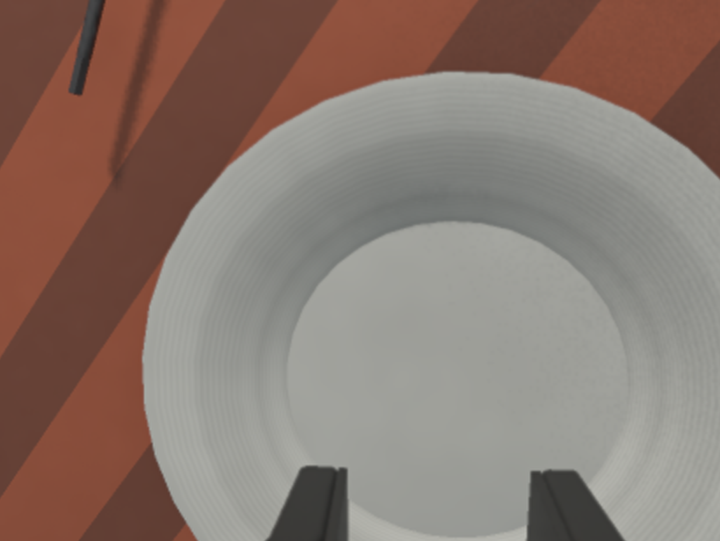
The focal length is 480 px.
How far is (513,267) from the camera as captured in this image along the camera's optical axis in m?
0.130

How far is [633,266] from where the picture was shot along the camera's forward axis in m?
0.120

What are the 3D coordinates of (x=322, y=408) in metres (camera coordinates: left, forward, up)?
(0.011, 0.150, -0.040)

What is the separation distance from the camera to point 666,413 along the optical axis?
0.424 ft

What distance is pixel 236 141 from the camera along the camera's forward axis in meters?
0.137

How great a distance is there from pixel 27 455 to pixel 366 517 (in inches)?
4.56

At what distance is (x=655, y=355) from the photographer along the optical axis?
127 millimetres

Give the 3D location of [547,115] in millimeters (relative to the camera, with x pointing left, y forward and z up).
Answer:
(-45, 108, 38)

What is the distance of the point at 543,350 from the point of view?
13.4cm

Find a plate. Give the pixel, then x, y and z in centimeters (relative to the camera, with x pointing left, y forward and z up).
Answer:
(473,348), at (-3.3, 13.7, -2.2)

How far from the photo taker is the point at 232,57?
0.131 m

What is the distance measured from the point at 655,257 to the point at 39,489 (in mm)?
208

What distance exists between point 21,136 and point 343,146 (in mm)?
100

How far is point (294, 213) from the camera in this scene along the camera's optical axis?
0.419 ft
